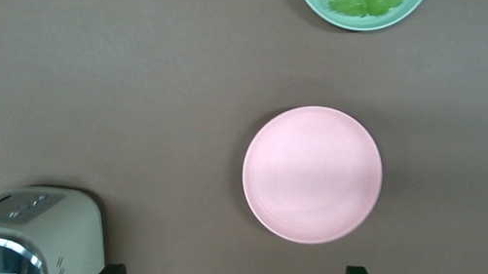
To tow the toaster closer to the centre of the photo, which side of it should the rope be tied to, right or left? right
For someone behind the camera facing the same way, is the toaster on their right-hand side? no
